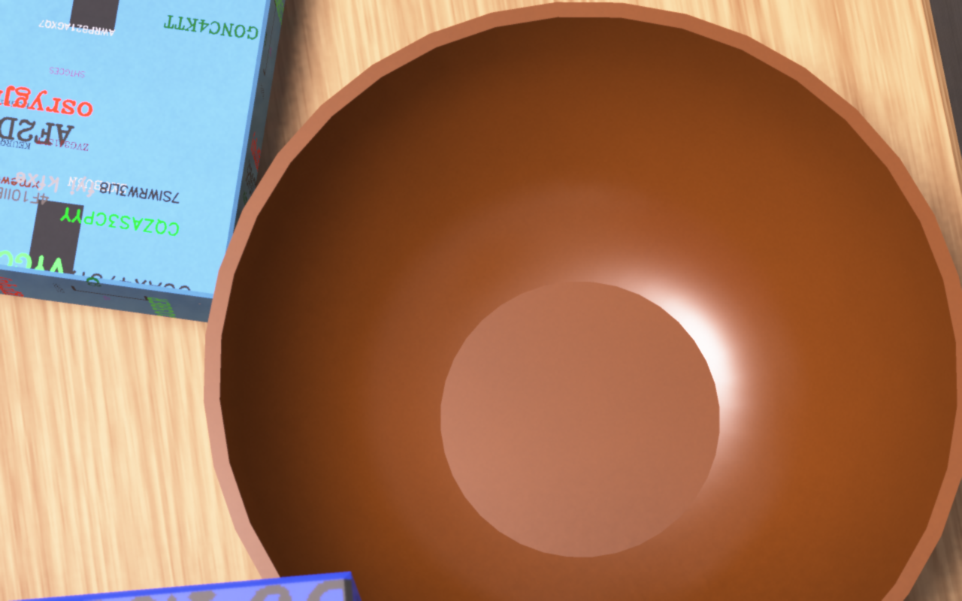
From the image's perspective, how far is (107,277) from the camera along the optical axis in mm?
617

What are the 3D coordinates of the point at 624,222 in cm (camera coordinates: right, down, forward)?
(2.9, -1.6, 63.9)

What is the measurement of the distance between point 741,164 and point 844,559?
0.267 ft

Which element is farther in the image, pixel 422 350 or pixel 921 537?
pixel 422 350

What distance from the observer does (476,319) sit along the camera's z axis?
63.9cm

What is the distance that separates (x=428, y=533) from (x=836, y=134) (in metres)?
0.115

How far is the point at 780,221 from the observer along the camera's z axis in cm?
62.6

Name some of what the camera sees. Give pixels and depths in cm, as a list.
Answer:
- bowl (588, 327): 63.9 cm

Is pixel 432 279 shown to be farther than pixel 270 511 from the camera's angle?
Yes

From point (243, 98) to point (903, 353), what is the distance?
140 mm

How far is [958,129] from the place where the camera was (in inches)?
56.41

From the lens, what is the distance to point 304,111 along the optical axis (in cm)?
65.2

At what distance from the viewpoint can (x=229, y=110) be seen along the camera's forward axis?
623 mm

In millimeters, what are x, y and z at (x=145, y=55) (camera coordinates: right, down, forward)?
(-67, -49, 626)

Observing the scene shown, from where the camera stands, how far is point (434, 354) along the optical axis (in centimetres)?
63.7

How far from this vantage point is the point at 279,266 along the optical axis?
0.607m

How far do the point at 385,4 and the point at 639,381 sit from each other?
96mm

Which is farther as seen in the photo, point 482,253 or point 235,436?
point 482,253
